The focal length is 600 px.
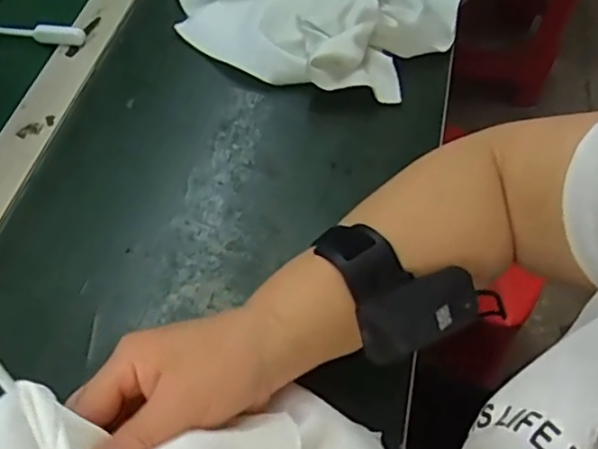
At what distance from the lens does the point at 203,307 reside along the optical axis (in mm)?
401

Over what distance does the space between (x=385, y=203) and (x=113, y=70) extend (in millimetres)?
267

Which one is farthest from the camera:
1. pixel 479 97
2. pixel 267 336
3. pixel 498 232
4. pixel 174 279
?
pixel 479 97

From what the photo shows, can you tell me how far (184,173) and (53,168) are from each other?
100 mm

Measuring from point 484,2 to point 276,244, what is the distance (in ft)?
3.651

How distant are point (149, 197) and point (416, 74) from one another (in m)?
0.252

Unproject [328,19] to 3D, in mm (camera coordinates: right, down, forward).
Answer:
(25, -176, 510)

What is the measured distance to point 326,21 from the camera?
51.1cm

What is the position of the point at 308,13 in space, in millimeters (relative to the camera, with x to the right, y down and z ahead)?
(8, -187, 526)

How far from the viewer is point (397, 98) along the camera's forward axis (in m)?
0.502

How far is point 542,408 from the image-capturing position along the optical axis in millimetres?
304

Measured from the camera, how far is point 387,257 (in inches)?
13.72

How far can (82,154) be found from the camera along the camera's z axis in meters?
0.452

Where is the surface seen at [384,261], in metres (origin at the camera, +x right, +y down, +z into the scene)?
(0.047, 0.020, 0.347)

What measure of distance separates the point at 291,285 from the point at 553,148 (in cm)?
17.7

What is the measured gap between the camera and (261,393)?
321 mm

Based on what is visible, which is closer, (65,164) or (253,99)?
(65,164)

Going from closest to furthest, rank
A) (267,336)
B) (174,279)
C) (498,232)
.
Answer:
1. (267,336)
2. (498,232)
3. (174,279)

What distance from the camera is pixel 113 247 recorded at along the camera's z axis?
1.358 ft

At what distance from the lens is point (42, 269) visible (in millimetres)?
399

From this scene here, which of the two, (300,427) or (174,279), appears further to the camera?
(174,279)

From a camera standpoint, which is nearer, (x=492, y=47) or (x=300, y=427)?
(x=300, y=427)

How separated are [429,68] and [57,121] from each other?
318 millimetres
